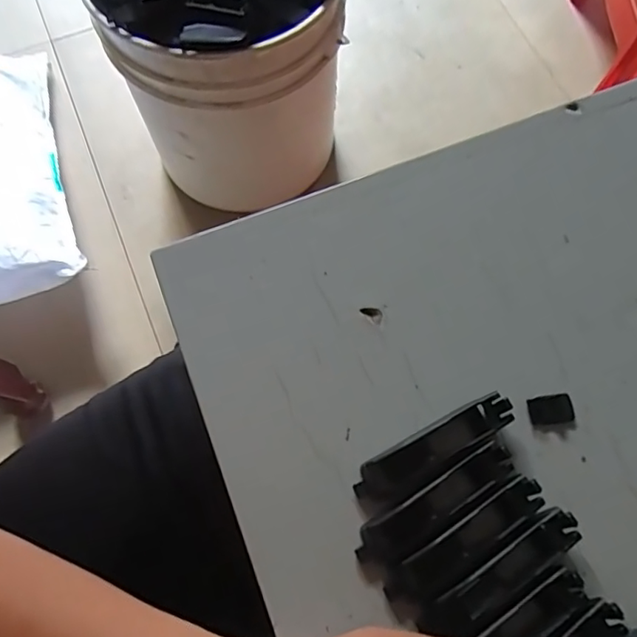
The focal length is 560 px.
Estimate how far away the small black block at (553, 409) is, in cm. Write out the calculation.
Opposite edges: (527, 410), (574, 410)
True size ≈ 2.1 cm
Size in the image = 574 - 527 = 47 px
Distance = focal length · true size / size in the image = 560 · 2.1 / 47 = 25.0 cm
